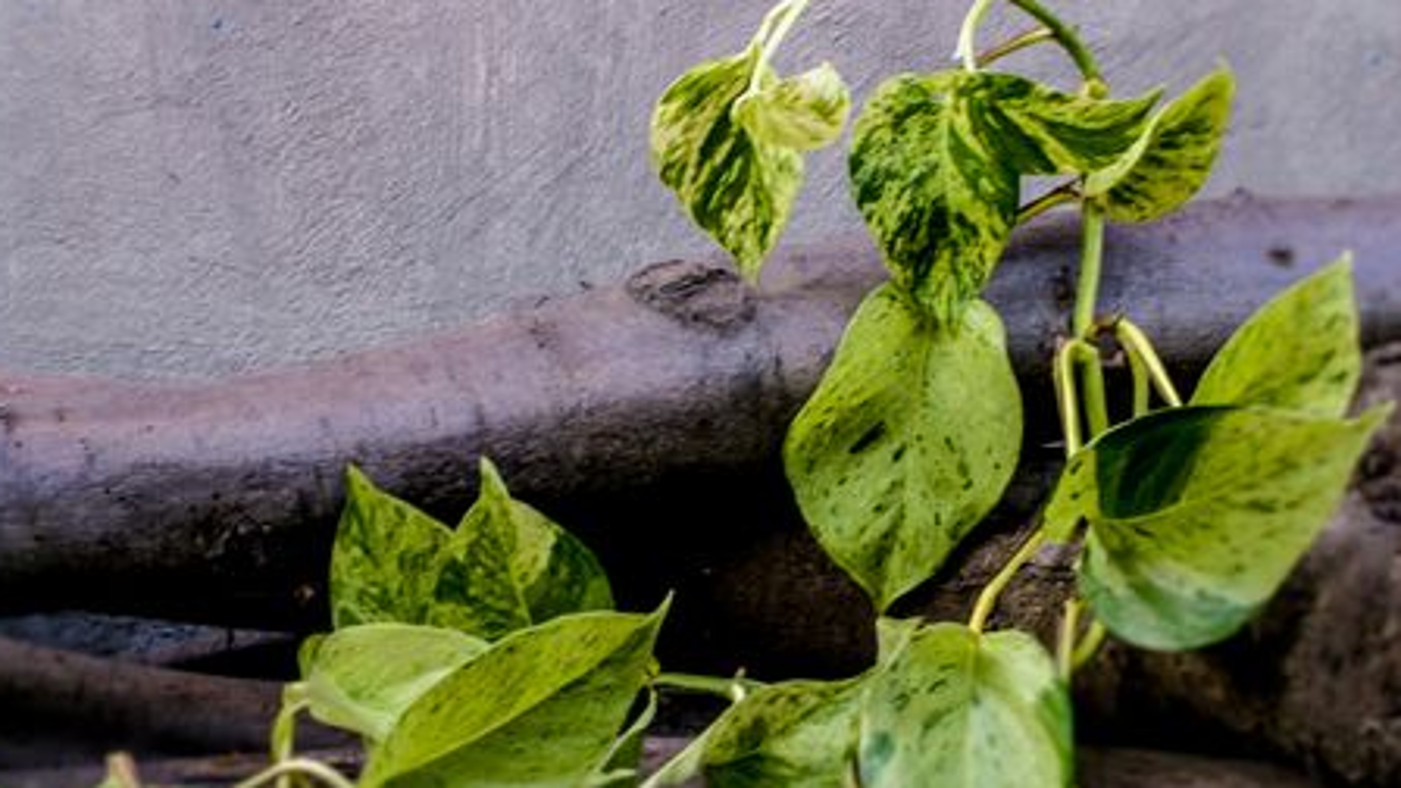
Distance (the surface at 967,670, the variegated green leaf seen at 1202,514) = 0.08m
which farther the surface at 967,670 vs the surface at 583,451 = The surface at 583,451
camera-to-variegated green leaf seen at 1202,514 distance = 0.77m
